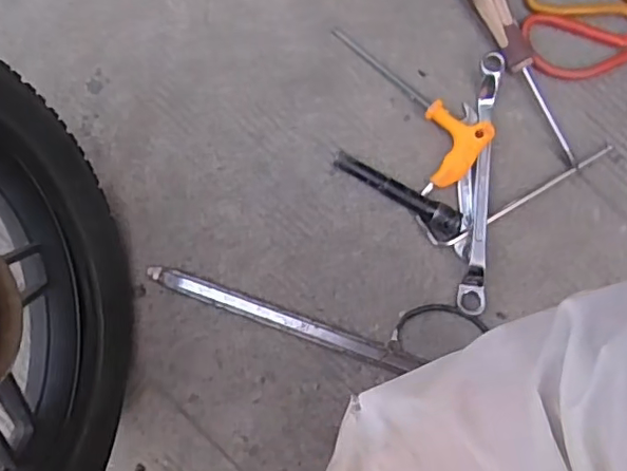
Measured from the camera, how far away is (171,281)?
52.7 centimetres

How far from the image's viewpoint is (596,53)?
53.4 centimetres

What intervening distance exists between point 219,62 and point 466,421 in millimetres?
410

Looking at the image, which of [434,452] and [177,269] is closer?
[434,452]

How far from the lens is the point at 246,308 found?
1.706 ft

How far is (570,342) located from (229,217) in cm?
36.1

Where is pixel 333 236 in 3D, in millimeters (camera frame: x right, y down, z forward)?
(18, 0, 530)

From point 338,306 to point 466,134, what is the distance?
0.615ft

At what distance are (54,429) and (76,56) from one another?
327mm

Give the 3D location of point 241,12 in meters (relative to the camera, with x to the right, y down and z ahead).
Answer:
(-0.066, -0.205, 0.543)

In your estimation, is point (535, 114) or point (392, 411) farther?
point (535, 114)

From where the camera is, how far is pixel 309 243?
53.0 centimetres

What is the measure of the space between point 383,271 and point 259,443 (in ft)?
0.62

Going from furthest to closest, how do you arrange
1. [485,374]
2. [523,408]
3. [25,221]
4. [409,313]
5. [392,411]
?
1. [409,313]
2. [25,221]
3. [392,411]
4. [485,374]
5. [523,408]

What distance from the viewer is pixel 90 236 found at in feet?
1.57

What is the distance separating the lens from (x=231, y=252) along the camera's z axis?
0.53 m

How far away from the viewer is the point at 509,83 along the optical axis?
532mm

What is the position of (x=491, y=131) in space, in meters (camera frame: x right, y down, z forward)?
(0.152, -0.089, 0.506)

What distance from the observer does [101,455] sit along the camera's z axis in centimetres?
45.0

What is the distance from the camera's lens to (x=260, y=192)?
533mm

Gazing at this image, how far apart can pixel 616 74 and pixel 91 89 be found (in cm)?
47.8

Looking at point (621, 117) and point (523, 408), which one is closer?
point (523, 408)

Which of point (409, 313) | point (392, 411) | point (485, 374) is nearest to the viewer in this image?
point (485, 374)
